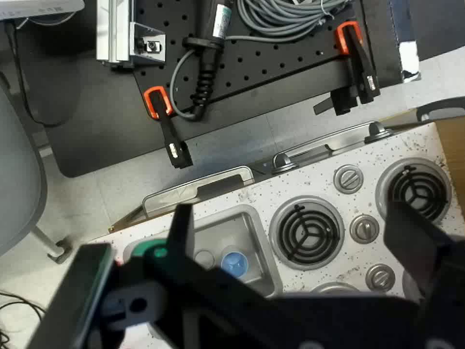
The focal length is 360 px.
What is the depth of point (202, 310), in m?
0.09
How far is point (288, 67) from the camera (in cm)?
47.2
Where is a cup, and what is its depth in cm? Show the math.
Position in the image: (234, 263)
Opposite edges: (223, 256), (247, 270)
Span in pixels = √((247 - 223)² + (270 - 256)²) = 28 px
Physical span ≈ 5.3 cm
Depth = focal length × physical span / span in pixels = 360 × 5.3 / 28 = 68.1 cm
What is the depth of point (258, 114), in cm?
49.0
